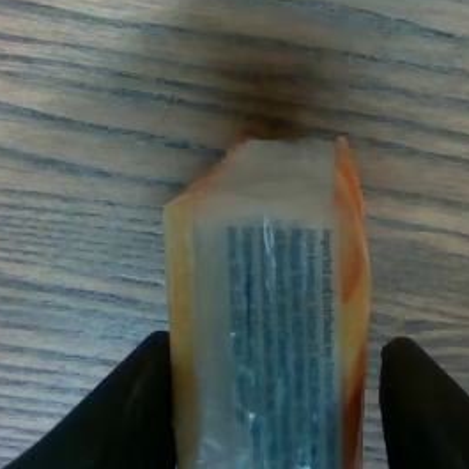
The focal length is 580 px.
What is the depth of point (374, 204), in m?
0.129
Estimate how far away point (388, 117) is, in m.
0.125
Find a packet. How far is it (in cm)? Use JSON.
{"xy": [266, 243], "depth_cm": 7.1}
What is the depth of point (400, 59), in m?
0.123
